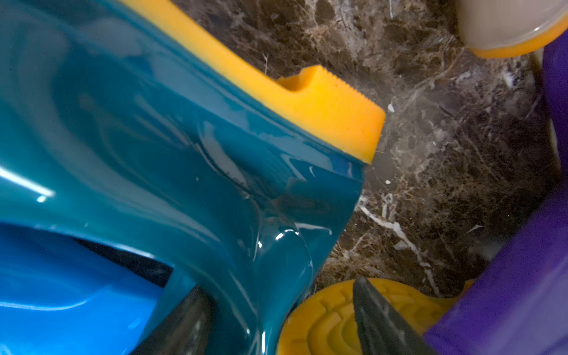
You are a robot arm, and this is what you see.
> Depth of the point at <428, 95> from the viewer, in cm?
The camera is 16.7 cm from the point at <428, 95>.
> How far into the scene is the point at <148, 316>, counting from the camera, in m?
That's 0.124 m.
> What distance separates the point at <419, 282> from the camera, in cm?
About 18.3 cm from the camera.
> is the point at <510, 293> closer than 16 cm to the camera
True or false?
True.
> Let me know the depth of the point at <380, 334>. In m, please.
It's roughly 0.067 m from the lens.
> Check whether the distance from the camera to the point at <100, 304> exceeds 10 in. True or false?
False.
